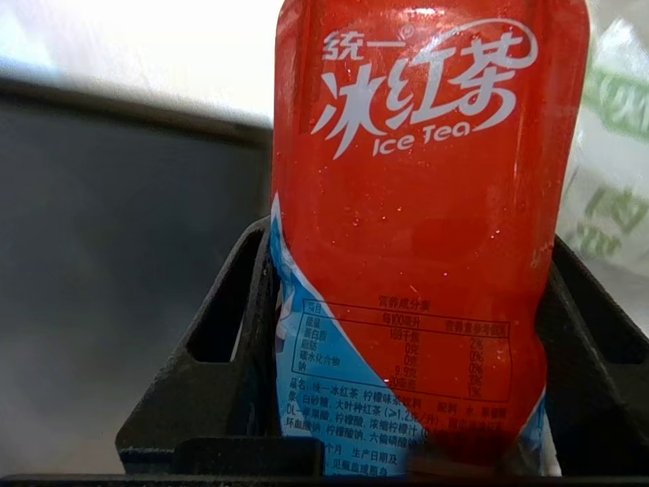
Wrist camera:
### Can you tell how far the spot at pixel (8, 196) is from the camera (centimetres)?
68.2 centimetres

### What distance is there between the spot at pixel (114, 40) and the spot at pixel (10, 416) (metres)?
0.649 metres

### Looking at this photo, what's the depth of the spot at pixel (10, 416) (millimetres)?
766 millimetres

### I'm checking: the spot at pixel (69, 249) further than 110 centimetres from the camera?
nope

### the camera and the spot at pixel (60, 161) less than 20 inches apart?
nope

